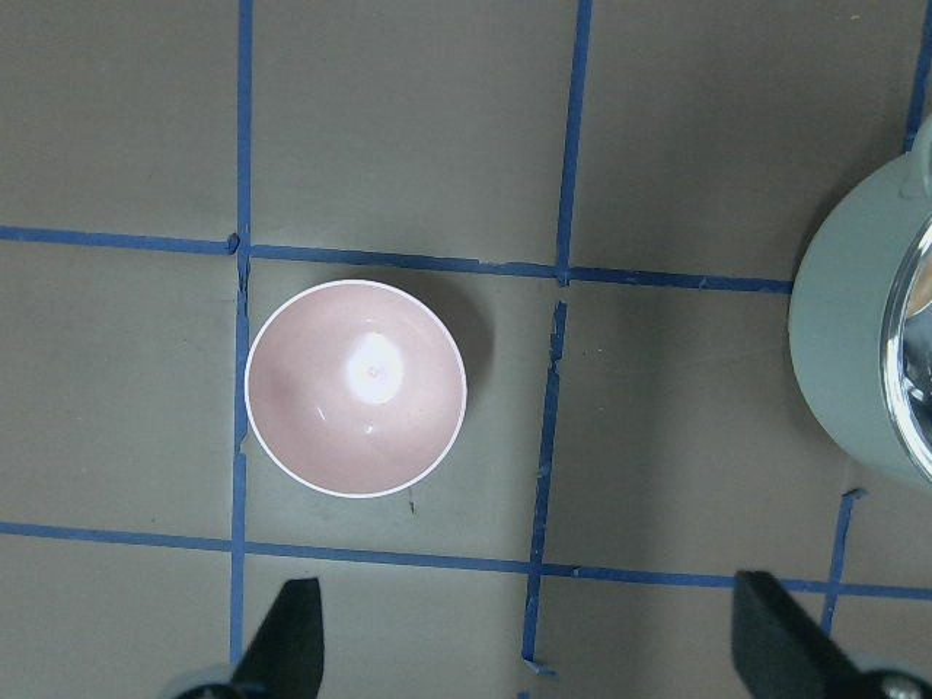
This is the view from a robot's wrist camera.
Relative to the gripper's fingertips, the pink bowl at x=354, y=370 is positioned 10 cm left, 1 cm up and 36 cm forward.
